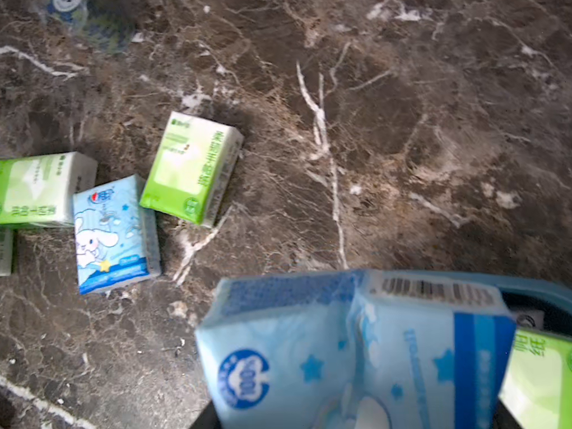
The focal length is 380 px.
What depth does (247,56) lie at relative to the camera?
32.6 cm

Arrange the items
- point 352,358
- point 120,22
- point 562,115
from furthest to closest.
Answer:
point 120,22 → point 562,115 → point 352,358

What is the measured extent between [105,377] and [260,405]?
294 mm

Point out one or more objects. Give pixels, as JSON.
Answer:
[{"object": "blue pocket tissue pack", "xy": [358, 381]}]

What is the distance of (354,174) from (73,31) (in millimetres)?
252

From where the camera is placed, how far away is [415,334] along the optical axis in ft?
0.219

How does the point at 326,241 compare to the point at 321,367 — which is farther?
the point at 326,241

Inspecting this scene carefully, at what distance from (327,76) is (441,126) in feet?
0.327

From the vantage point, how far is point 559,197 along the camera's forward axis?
0.233 meters

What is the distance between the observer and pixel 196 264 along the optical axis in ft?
1.027

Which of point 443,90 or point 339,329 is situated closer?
point 339,329

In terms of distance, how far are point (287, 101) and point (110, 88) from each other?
0.553 feet

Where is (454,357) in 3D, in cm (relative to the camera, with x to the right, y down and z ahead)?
(3.1, 2.4, 6.6)

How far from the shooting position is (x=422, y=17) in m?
0.282

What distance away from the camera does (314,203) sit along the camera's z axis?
0.289 meters

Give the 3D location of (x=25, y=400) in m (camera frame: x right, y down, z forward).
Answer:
(-0.198, 0.133, 0.345)

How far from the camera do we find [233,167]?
1.019 feet

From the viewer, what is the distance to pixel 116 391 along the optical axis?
0.321m
